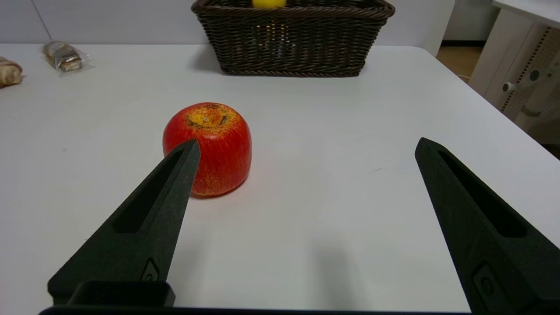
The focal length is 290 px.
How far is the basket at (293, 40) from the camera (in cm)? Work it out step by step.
Real span ≈ 26.4 cm
Opposite edges: (207, 38), (376, 38)
Apparent span = 376 - 207 = 169 px
Depth = focal length × real span / apparent span = 290 × 26.4 / 169 = 45.3 cm
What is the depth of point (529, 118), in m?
1.282
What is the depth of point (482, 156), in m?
0.329
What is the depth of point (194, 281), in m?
0.204
